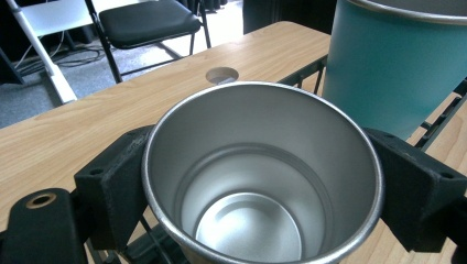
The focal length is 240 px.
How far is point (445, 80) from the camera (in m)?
0.118
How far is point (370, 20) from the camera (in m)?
0.111
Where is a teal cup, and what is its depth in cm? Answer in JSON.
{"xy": [397, 61], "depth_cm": 11.4}
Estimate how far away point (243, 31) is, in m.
1.488
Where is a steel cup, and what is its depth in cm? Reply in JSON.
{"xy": [259, 180], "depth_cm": 12.4}
